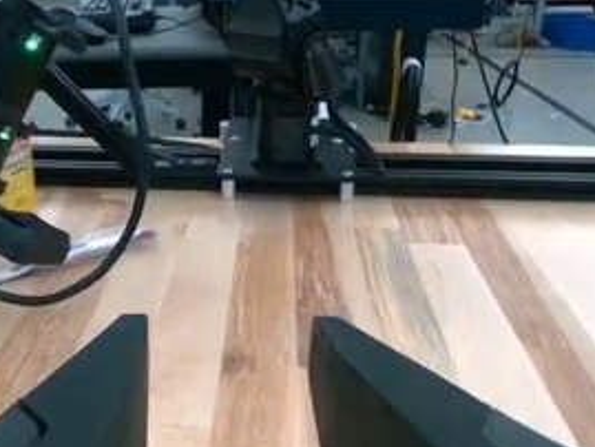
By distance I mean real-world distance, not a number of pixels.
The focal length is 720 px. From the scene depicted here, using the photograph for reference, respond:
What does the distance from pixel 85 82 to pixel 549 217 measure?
0.657m

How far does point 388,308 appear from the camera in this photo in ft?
1.595

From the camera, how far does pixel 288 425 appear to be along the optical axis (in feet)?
1.196

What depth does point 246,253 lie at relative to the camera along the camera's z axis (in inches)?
21.74

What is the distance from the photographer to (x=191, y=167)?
2.204 feet

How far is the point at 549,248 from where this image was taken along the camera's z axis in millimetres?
589

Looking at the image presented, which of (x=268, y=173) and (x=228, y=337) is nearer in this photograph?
(x=228, y=337)

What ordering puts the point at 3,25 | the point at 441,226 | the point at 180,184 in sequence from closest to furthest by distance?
1. the point at 3,25
2. the point at 441,226
3. the point at 180,184

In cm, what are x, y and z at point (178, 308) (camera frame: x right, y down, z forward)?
(-7.9, 5.6, 46.5)

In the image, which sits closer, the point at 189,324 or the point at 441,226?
the point at 189,324

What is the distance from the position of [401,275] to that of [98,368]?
1.513 ft

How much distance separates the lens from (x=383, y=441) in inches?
3.14

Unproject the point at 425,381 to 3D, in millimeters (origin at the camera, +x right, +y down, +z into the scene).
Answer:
(14, 18, 84)

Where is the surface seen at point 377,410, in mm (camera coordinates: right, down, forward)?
(8, 20, 81)

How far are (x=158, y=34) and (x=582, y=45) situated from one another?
16.615 feet

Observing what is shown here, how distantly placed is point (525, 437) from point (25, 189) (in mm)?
537

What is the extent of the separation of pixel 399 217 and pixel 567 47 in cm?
541.0

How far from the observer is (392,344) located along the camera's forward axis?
44.5 cm

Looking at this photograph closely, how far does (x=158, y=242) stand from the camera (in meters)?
0.559

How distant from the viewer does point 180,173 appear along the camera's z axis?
67.0 centimetres

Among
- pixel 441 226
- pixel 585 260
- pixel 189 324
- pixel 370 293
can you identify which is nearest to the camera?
pixel 189 324

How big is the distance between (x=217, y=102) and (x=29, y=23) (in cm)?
67.2

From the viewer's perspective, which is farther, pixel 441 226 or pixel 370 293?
pixel 441 226
